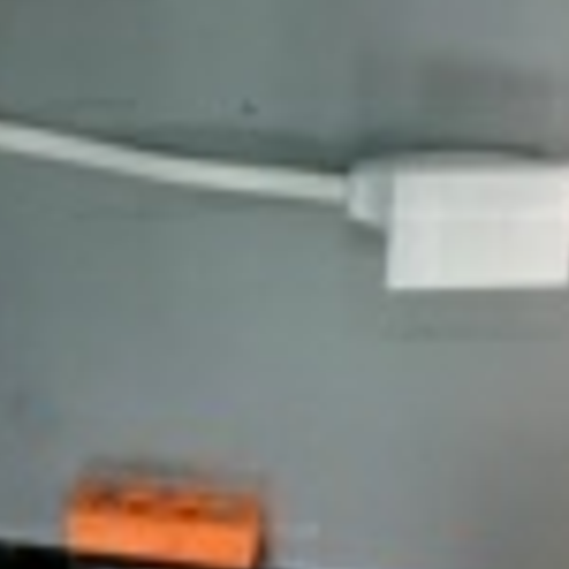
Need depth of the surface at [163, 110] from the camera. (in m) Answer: 0.295 m
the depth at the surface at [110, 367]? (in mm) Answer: 335 mm
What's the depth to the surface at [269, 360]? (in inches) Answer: 12.8 in
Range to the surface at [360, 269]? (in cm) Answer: 30.9 cm
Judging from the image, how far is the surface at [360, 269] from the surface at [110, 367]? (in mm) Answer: 81 mm
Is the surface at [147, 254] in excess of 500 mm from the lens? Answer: No
